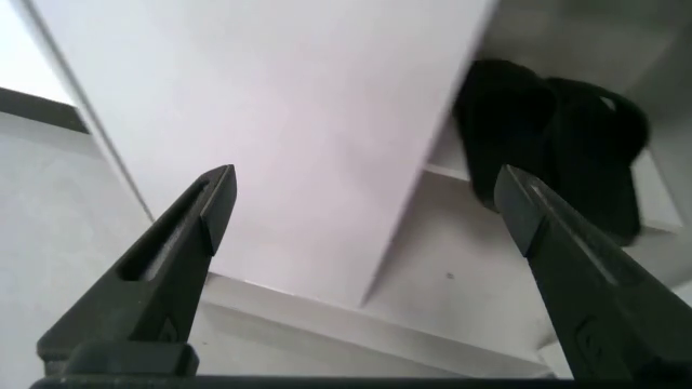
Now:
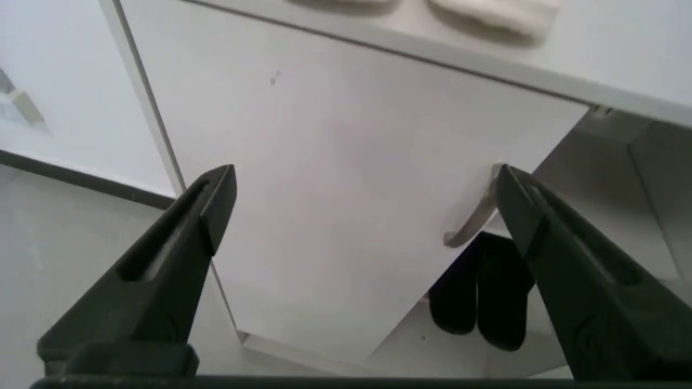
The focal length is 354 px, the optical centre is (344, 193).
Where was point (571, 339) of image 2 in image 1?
on the gripper
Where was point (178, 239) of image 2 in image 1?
on the gripper
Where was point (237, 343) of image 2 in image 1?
hidden
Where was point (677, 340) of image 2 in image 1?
on the gripper
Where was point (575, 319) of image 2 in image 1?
on the gripper
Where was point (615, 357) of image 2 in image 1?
on the gripper
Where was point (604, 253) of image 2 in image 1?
on the gripper
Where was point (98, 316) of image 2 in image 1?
on the gripper
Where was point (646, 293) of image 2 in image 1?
on the gripper
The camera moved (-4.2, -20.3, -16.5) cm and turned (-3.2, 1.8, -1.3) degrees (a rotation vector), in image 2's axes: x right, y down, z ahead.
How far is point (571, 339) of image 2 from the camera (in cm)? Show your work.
Same point in image 1: it moves with the camera, so can't triangulate
Depth ≈ 8.4 cm
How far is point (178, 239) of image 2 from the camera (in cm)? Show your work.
Same point in image 1: it moves with the camera, so can't triangulate
Depth ≈ 8.8 cm
